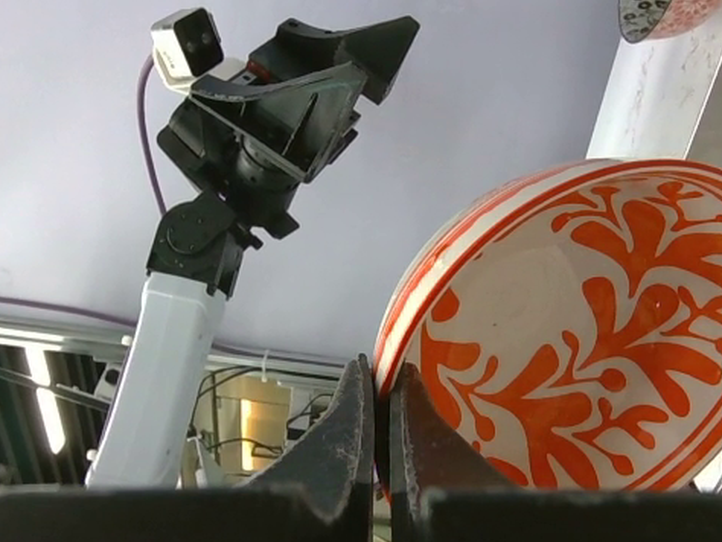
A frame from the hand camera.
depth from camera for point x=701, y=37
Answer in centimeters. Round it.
It's roughly 40 cm from the lens.
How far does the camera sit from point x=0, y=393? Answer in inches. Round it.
About 112 in from the camera.
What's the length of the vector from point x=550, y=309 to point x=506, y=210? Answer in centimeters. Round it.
About 6 cm, straight-line.
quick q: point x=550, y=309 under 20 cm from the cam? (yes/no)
Yes.
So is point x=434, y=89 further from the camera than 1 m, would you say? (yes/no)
No.
